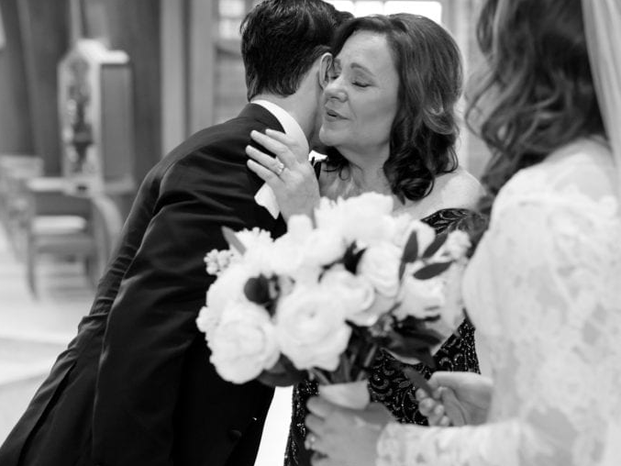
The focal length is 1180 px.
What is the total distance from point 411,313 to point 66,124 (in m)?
9.76

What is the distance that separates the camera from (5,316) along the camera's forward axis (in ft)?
29.3

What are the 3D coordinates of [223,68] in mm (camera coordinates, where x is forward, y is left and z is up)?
(8247, 611, 1155)

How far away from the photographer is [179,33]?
8.45m

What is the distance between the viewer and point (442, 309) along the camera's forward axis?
163cm

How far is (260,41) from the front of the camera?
7.26 feet

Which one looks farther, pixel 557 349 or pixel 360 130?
pixel 360 130

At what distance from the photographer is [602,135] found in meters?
1.57

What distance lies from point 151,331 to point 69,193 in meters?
8.85

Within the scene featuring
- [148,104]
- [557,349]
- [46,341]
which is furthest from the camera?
[148,104]

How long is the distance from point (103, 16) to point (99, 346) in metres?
7.34

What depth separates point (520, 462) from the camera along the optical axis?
4.69 ft

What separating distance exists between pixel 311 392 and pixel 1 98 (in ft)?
69.9

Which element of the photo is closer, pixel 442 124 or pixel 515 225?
pixel 515 225

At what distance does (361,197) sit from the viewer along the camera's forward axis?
62.8 inches

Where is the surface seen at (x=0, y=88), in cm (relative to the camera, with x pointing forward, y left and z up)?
(2250, 589, 275)

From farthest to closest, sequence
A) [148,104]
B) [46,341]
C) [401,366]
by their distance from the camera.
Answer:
[148,104] > [46,341] > [401,366]

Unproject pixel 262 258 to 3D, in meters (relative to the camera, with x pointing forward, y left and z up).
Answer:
(1.57, 0.06, -0.03)

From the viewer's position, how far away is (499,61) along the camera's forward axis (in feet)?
5.11

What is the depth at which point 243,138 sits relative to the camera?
210 centimetres

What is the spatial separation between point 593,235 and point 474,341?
1.02m

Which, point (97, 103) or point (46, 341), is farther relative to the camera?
point (97, 103)

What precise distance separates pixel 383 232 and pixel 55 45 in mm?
14722
